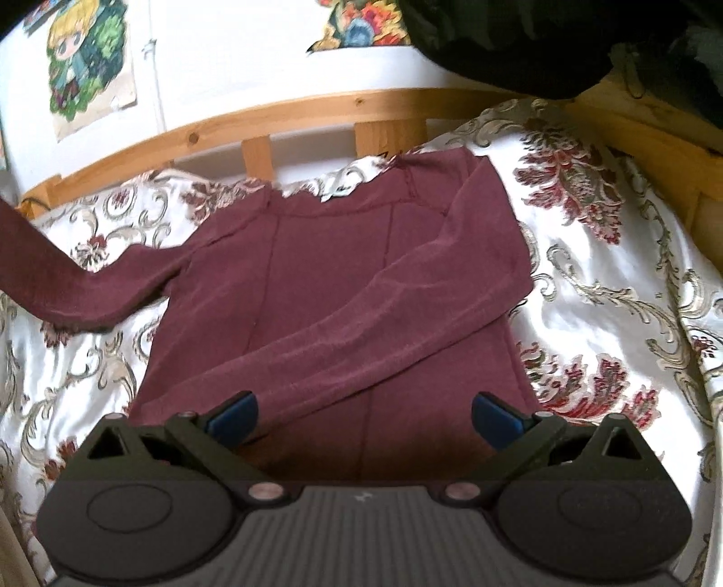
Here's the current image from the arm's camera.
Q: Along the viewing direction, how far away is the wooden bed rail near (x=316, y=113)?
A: 45.8cm.
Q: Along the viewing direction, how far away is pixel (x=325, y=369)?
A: 25.4cm.
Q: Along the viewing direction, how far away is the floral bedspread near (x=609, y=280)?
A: 25.9cm.
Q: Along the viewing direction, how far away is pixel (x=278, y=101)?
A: 44.9cm.
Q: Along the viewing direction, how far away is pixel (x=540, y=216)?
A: 30.2cm.
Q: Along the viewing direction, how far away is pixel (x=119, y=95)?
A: 41.7cm.
